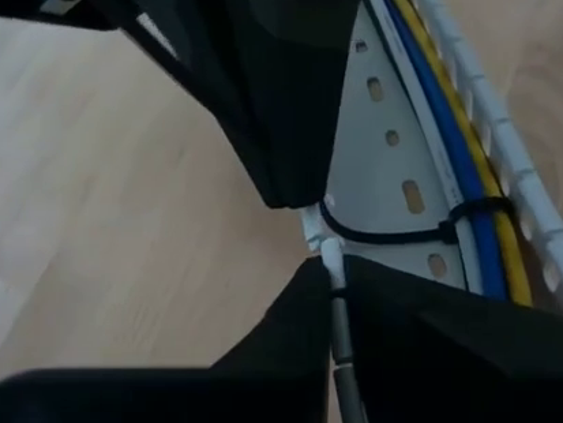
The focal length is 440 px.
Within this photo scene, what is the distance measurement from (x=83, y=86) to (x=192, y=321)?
17.3cm

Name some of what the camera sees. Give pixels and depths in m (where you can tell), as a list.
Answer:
- black ziptie (406,236): 0.125 m
- cables (458,158)

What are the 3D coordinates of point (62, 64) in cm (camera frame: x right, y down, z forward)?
(-13.9, -9.3, 28.3)

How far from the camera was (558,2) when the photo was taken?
0.15 meters

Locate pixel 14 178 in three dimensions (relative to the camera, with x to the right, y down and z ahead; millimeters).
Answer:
(-147, -18, 247)

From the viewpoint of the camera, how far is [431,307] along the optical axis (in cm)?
6.0

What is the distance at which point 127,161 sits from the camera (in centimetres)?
21.2

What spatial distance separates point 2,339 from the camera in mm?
195

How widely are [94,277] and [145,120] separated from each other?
81 mm

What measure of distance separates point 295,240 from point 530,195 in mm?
75

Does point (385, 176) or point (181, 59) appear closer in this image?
point (181, 59)

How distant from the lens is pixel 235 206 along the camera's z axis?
0.17 m

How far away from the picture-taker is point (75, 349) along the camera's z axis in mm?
175

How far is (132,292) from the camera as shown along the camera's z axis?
0.17 meters

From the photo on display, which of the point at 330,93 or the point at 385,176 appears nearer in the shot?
the point at 330,93

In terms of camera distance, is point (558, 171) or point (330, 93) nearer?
point (330, 93)

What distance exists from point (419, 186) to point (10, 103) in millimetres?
276

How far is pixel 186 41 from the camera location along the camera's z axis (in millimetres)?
92
